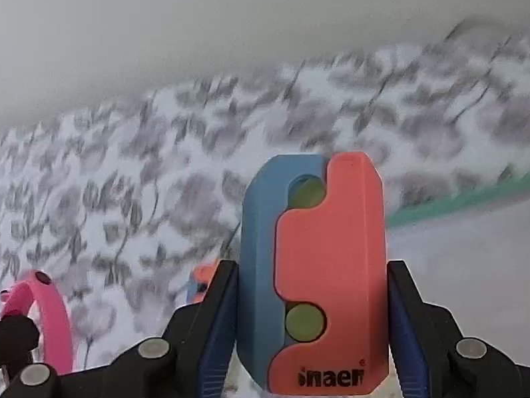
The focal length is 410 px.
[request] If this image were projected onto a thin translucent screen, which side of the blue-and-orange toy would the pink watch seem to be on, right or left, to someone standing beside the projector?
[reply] left
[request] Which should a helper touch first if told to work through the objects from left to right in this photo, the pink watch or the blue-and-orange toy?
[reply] the pink watch
